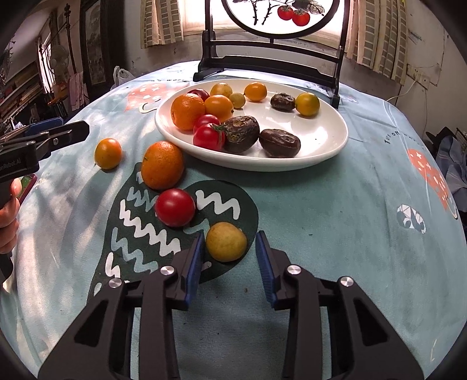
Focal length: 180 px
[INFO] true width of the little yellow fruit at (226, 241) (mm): 29
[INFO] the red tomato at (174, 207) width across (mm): 31
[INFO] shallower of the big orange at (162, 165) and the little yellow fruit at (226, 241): little yellow fruit
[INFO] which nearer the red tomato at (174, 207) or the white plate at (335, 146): red tomato
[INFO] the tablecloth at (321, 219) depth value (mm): 141
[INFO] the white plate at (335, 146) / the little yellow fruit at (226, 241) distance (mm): 143
